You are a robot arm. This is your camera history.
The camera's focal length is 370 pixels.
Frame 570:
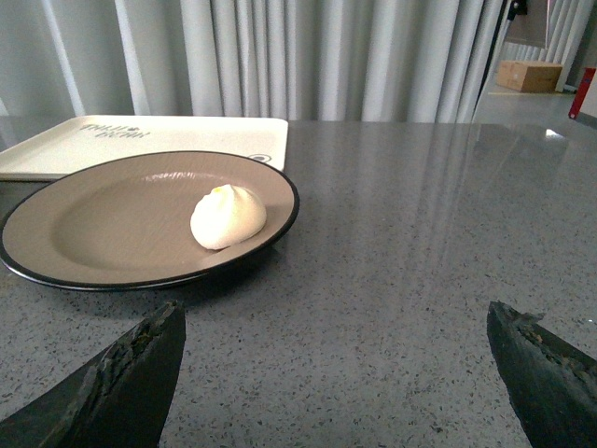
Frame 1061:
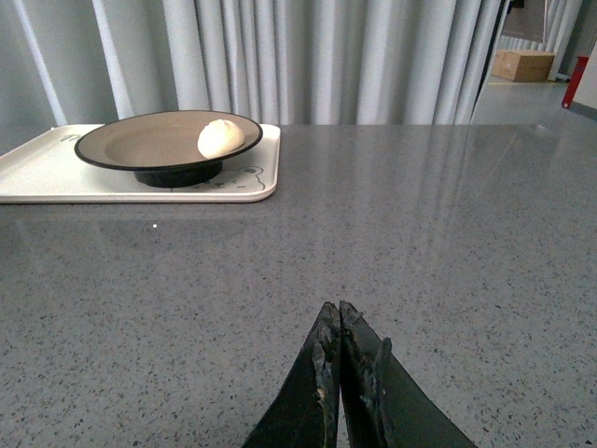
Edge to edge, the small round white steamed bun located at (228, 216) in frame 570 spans 2.3 in.
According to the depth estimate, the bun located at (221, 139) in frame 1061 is 17.8 in from the camera.
